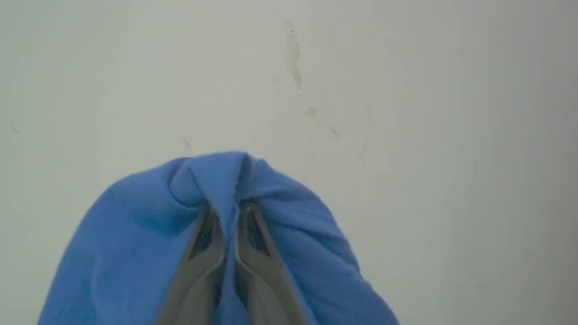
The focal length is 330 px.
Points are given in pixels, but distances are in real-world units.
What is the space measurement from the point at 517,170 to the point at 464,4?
1.028 ft

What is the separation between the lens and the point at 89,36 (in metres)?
0.373

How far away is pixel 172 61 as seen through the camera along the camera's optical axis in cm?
41.7

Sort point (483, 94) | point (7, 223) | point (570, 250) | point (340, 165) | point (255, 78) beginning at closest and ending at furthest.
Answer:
point (7, 223) < point (255, 78) < point (340, 165) < point (483, 94) < point (570, 250)

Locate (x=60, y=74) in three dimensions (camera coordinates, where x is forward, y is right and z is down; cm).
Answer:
(36.1, -26.9, -10.4)

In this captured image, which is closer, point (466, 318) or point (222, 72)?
point (222, 72)

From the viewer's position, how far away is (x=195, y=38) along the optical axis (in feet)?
1.404

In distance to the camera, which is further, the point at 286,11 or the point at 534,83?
the point at 534,83

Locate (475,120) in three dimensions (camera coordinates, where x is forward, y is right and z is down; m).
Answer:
(0.624, 0.317, -0.072)

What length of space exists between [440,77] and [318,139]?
0.248 metres

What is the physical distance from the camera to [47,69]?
355 mm

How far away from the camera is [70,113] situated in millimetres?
368

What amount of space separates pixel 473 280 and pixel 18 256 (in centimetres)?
71.7

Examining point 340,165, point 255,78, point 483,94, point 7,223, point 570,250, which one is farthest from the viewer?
point 570,250

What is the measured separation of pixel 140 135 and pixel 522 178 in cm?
67.6

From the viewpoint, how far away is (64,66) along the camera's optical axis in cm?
36.3

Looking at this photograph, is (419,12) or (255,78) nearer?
(255,78)

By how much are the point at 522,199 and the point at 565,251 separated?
19.3cm

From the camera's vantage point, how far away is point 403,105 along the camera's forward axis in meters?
0.567

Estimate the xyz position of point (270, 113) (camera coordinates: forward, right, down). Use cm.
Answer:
(47.9, -2.7, -6.9)

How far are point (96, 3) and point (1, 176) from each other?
0.761 ft

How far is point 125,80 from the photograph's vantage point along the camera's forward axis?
1.290 ft

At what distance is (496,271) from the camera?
0.673 meters
